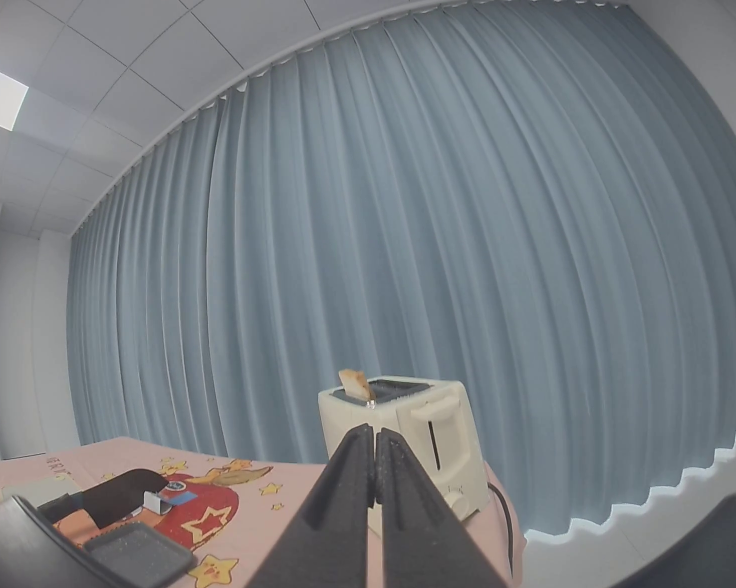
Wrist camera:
Please report the distance between the lens and the spot at pixel <164, 413>. Answer in mm. No need to be exact. Digits only.
=> 1280
The spot at pixel <188, 419> is how far from the camera (mm)? No need to be exact. Digits only.
=> 1205
The spot at pixel <540, 265> — depth (mm)? No need to be exact. Digits only.
=> 833
Depth comparison between the spot at pixel <223, 237> and the spot at pixel <421, 239>: which is farther?
=> spot at pixel <223, 237>
